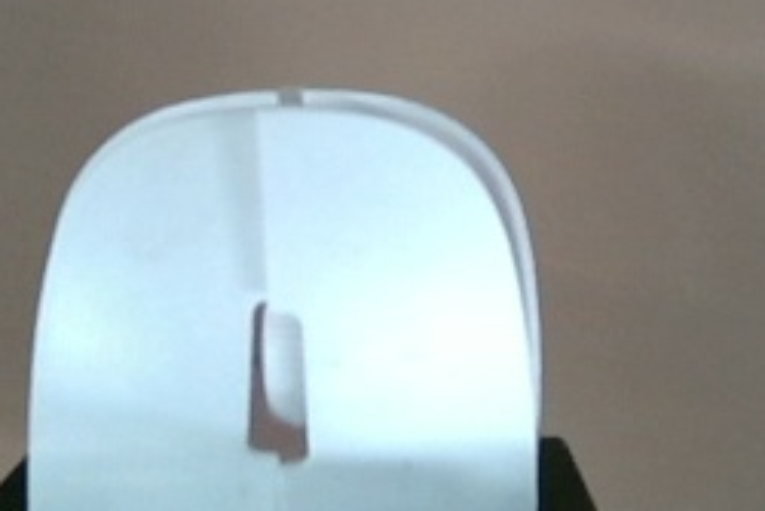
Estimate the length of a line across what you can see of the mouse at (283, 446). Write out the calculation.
Actual size ≈ 5.4 cm
Endpoints: (32, 446), (533, 446)
Size in pixels = 533 − 32 = 501 px
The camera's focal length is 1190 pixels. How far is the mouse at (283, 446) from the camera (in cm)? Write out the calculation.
Depth = focal length × actual size / size in pixels = 1190 × 5.4 / 501 = 12.8 cm
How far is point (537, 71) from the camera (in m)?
0.24
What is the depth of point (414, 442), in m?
0.12
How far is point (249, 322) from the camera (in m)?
0.13
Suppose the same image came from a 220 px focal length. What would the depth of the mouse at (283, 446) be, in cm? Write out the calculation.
Depth = focal length × actual size / size in pixels = 220 × 5.4 / 501 = 2.4 cm
